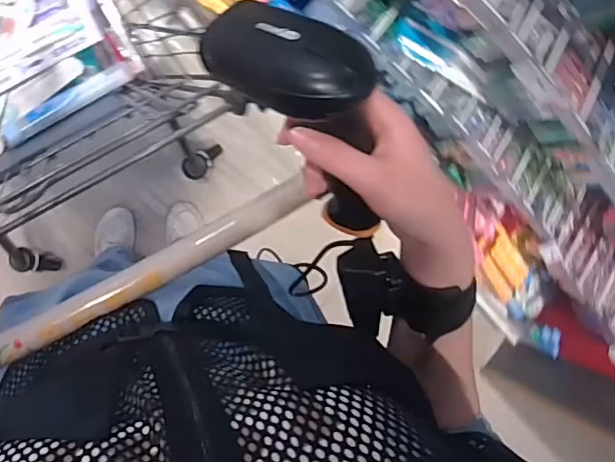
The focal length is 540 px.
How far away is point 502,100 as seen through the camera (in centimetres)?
93.7

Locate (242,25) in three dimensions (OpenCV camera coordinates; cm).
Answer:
(-3.3, -11.5, 29.1)

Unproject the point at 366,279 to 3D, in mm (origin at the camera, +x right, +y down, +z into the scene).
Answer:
(41, 33, 368)

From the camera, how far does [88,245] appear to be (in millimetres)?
1278

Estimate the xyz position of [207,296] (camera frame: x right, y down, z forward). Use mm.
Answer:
(-80, 53, 434)

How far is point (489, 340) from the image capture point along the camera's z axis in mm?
1829

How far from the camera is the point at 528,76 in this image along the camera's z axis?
0.67 meters

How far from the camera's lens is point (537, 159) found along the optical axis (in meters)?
1.06

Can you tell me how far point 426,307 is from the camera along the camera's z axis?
35.1 cm

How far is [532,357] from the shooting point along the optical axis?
163.5 centimetres

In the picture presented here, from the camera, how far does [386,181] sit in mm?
312

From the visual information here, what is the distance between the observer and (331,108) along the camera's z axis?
0.29 metres
